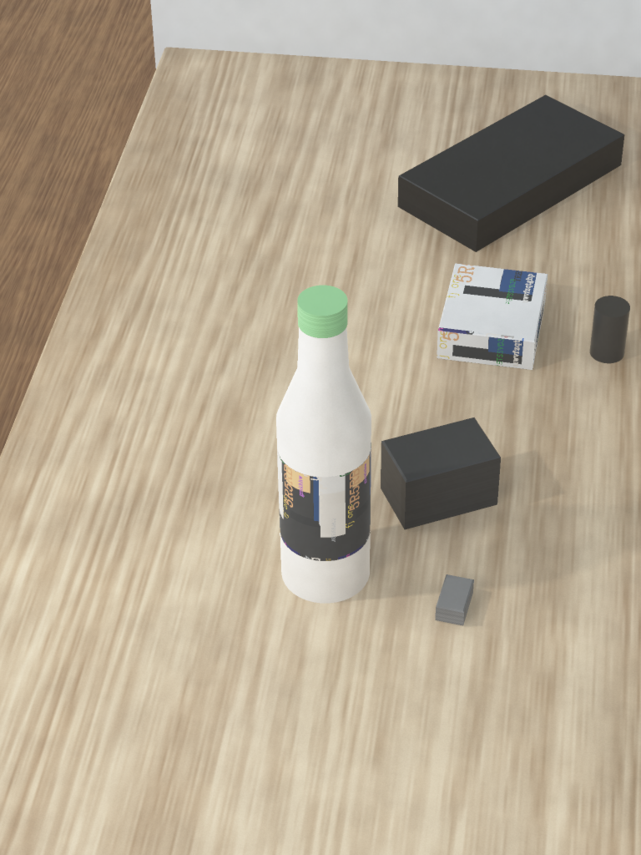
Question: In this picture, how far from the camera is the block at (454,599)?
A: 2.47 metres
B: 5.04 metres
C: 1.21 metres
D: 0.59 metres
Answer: C

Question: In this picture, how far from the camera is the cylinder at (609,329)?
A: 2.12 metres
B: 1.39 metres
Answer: B

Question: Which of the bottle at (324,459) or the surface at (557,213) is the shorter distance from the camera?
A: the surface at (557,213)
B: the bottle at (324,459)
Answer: B

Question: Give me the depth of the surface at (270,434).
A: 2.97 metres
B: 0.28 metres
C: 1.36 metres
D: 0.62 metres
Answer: C

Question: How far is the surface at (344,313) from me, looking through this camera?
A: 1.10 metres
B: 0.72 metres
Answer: A

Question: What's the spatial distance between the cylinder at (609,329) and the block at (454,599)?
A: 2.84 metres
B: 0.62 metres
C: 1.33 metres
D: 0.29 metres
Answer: D

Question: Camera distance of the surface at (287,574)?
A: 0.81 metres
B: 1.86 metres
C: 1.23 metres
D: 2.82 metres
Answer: C

